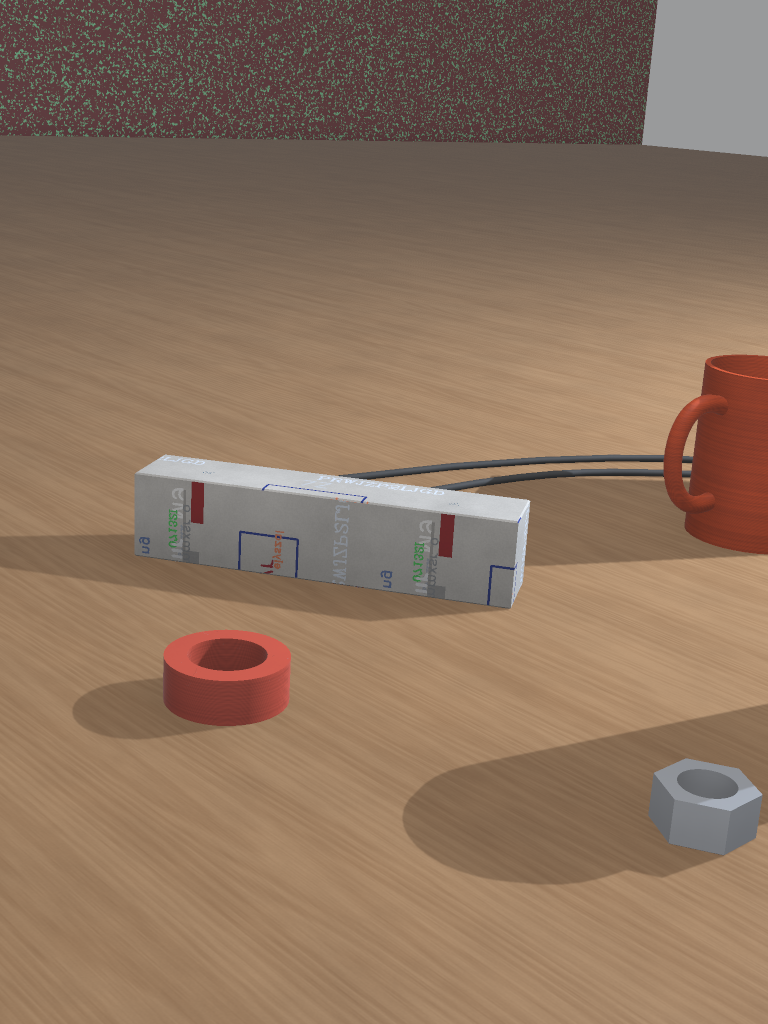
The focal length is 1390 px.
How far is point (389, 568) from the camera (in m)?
0.679
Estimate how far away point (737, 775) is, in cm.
48.4
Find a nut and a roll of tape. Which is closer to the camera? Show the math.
Nut: at (701, 815), depth ≈ 46.3 cm
Roll of tape: at (226, 689), depth ≈ 53.0 cm
Comparison: 46.3 < 53.0
Closer: nut
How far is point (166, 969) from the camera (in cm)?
39.0
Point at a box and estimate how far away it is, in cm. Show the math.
Position in the image: (332, 529)
Edges: (134, 506), (524, 555)
Size in the image = √((524 − 134)² + (555 − 506)²) = 393 px
Actual size ≈ 19.8 cm
Depth = focal length × actual size / size in the image = 1390 × 19.8 / 393 = 70.0 cm
